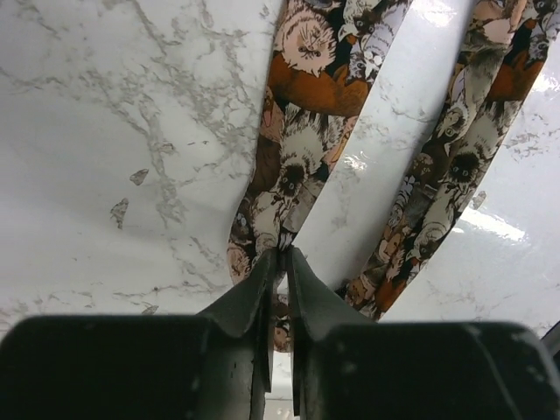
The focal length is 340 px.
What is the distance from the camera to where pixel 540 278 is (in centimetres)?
22.7

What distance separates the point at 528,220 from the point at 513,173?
1.48 inches

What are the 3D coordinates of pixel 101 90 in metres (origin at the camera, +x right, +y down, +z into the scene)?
(-0.070, -0.047, 0.131)

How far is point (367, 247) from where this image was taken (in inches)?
7.47

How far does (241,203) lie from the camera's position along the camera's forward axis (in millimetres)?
162

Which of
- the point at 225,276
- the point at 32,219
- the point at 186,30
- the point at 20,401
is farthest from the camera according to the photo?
the point at 225,276

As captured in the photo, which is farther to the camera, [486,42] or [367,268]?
[367,268]

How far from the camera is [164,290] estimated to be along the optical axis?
0.597ft

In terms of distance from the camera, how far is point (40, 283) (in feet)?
0.549

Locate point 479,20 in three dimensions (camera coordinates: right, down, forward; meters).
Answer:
(0.079, -0.078, 0.138)

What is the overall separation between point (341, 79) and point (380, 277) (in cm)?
10.5

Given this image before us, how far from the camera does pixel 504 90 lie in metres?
0.141

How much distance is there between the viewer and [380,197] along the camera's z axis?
0.175 meters

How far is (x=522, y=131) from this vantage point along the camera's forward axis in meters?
0.170

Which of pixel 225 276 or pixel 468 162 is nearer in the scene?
pixel 468 162

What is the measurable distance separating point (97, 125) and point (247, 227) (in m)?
0.075

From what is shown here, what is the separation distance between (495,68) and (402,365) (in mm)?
150

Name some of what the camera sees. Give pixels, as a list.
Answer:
- tie (297, 149)
